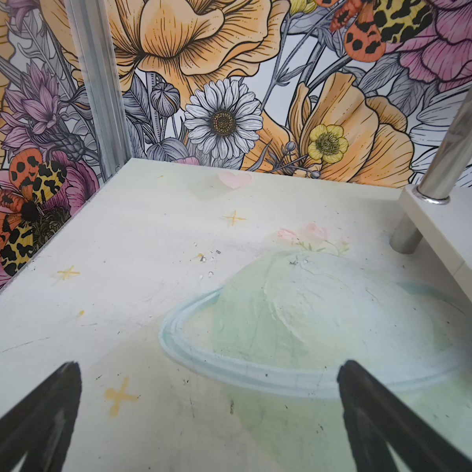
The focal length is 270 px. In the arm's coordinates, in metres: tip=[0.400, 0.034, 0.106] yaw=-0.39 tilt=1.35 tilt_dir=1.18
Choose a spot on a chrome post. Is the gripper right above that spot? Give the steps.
Chrome post: at (460, 136)
Where the gripper would land: (211, 457)
Gap right in the picture ~ 0.204 m
Gap up in the picture ~ 0.170 m
Picture right, in the arm's axes = (cos(yaw), sin(yaw)) = (cos(-0.39), sin(-0.39)) = (0.925, -0.380)
Picture up, in the arm's axes = (-sin(yaw), cos(yaw)) = (0.380, 0.925)
Move = gap right * picture right + gap up * picture up = 0.204 * (0.925, -0.380) + 0.170 * (0.380, 0.925) = (0.253, 0.080) m
Target = tip + move = (0.400, 0.034) + (0.253, 0.080) = (0.653, 0.114) m
Length of the move = sqrt(0.253**2 + 0.080**2) = 0.265 m
Lined up (within 0.02 m)? 0.265 >= 0.02, so no
